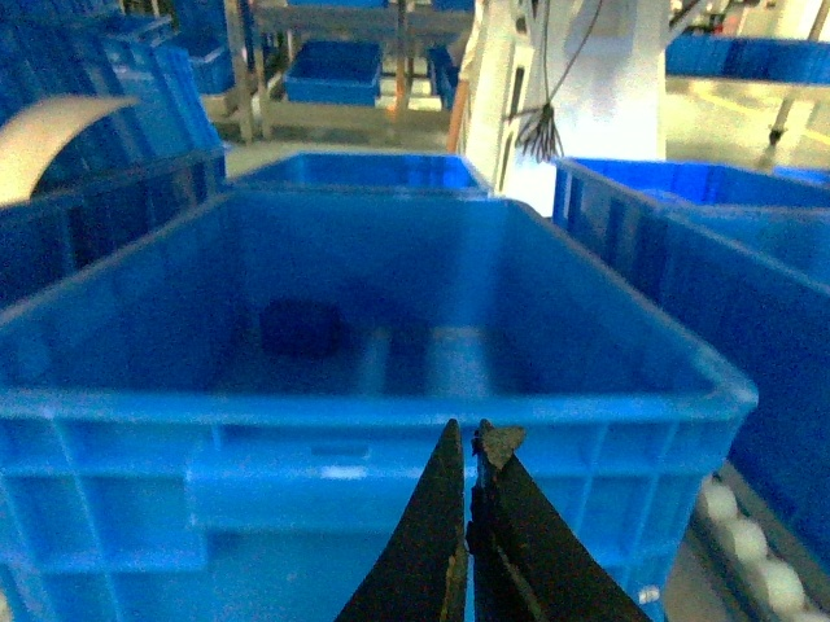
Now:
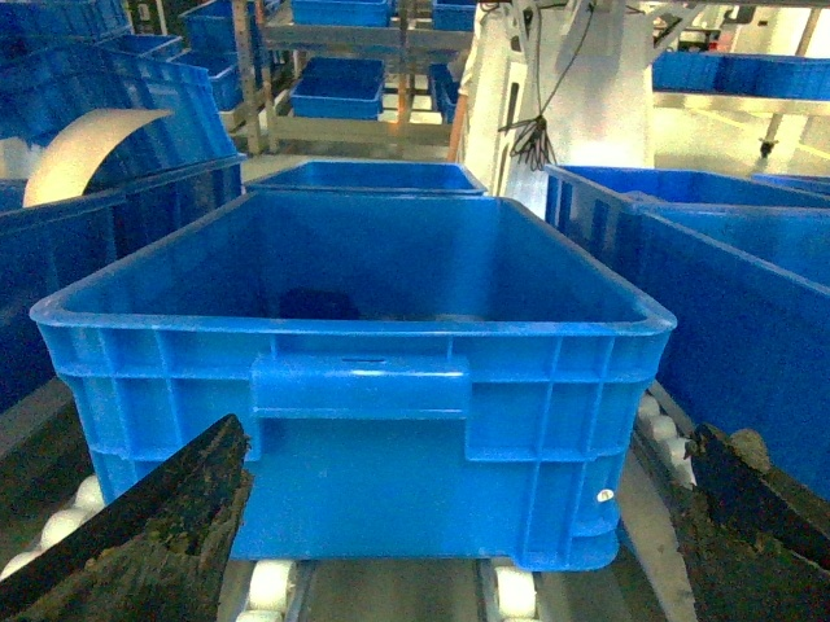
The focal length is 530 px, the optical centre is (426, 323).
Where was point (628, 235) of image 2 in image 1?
[650, 239]
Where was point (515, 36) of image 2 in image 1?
[520, 18]
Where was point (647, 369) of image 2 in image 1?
[717, 453]
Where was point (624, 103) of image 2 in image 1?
[636, 89]
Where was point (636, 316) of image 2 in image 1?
[697, 377]
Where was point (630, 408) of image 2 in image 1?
[690, 498]
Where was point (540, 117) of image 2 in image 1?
[547, 105]
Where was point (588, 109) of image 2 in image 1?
[597, 96]
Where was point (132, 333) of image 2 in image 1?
[21, 420]
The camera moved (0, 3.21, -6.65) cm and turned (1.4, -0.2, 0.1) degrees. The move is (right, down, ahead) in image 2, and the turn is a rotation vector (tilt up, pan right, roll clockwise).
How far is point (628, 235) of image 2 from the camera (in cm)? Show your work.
In image 1: (650, 239)
Lens distortion: small
Without the rotation = (650, 239) rotated by (-1.4, 0.2, -0.1) degrees = (651, 252)
Disparity in x = 651 - 628 = 23 px
Pixels from centre = 651 - 426 = 225 px
Depth = (focal length * move right - pixels from centre * move ahead) / disparity = (530 * 0 - 225 * (-6.65)) / 23 = (0 - (-1496.25)) / 23 = 1496.25 / 23 = 65.1 cm
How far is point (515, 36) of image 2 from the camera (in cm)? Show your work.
In image 1: (520, 18)
Lens distortion: small
Without the rotation = (520, 18) rotated by (-1.4, 0.2, -0.1) degrees = (520, 35)
Disparity in x = 520 - 515 = 5 px, too small to triangulate
Depth by eye ≈ 125.2 cm
